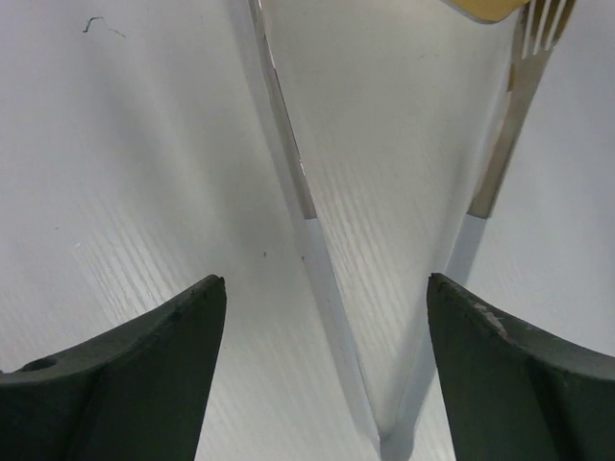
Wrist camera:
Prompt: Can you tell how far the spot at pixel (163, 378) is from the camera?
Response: 9.5 cm

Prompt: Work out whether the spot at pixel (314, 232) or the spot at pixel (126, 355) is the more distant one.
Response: the spot at pixel (314, 232)

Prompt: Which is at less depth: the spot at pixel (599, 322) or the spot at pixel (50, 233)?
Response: the spot at pixel (50, 233)

